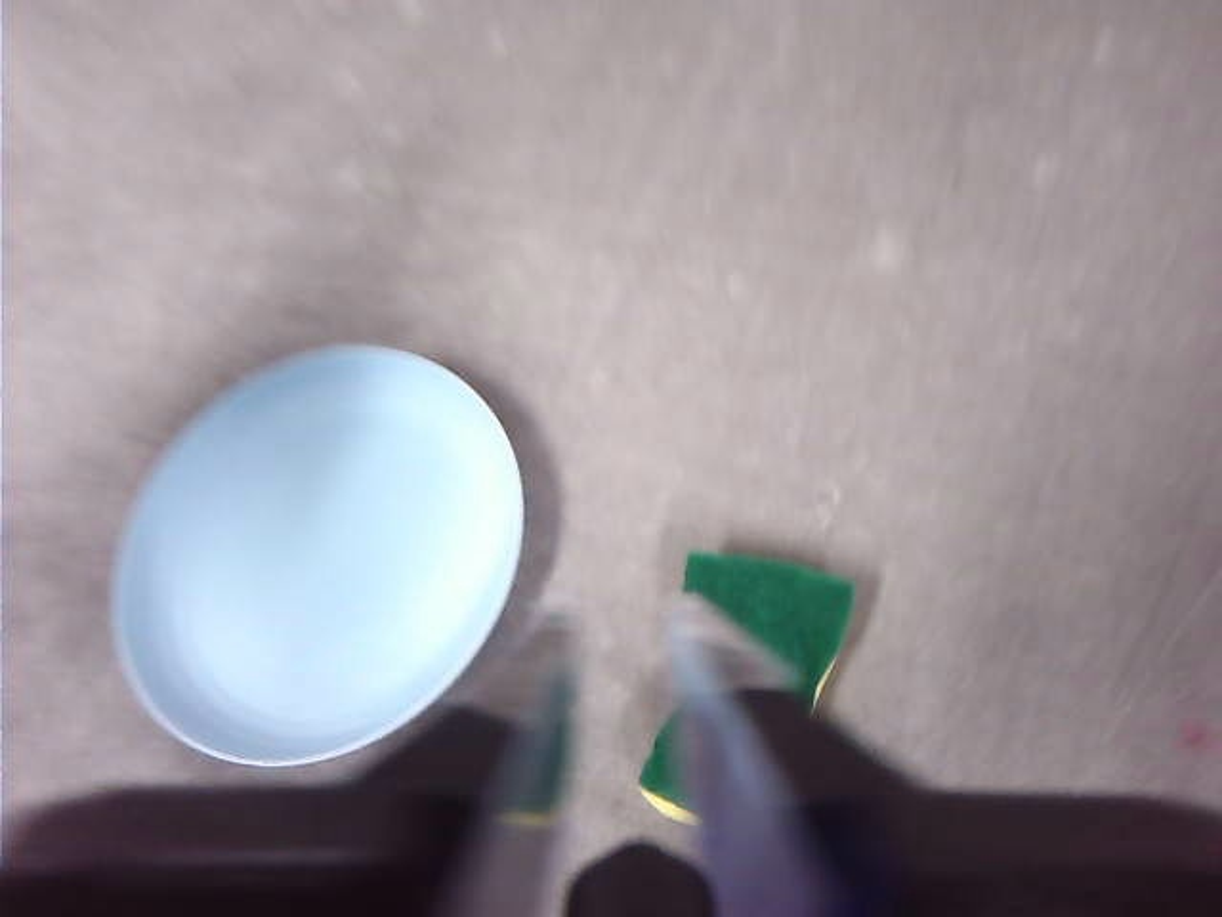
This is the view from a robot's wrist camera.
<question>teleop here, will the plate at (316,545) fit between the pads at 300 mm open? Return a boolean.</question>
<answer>true</answer>
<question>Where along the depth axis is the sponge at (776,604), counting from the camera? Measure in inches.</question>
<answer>13.2 in</answer>
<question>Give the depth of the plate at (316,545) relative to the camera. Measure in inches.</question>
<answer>16.6 in</answer>
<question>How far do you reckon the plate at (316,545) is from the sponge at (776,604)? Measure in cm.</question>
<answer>22.7 cm</answer>
